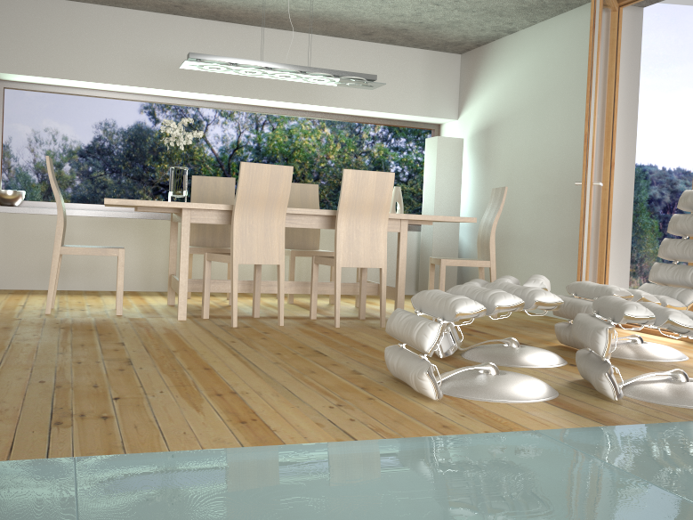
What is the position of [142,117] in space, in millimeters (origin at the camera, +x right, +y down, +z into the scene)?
(-1889, -1317, 7346)

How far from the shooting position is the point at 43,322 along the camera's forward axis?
472 centimetres

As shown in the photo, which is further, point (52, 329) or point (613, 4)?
point (613, 4)

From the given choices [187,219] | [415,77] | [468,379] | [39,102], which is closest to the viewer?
[468,379]

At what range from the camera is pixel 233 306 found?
4880 millimetres

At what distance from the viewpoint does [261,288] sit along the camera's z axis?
573 cm

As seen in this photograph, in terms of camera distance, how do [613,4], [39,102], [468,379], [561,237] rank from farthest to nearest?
[39,102]
[561,237]
[613,4]
[468,379]

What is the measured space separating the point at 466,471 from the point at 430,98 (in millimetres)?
6137

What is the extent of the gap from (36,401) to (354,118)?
225 inches

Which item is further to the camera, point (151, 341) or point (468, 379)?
point (151, 341)

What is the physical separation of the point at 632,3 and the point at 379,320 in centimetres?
300

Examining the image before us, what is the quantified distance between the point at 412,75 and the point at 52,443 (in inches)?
243

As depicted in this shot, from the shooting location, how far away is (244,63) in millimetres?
5627

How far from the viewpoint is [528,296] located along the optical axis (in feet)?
10.1

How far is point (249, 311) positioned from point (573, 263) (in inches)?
98.8

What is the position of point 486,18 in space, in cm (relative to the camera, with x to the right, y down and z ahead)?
(117, -202, 655)

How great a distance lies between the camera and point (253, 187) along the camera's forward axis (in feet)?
16.0

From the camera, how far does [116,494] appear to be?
186 cm

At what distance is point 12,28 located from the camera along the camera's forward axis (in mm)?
6547

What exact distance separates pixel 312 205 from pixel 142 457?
4934mm

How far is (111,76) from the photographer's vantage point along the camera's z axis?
683cm

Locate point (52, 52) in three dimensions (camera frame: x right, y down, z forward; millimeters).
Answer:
(-2465, -1738, 6661)

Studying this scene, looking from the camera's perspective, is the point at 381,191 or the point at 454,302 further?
the point at 381,191
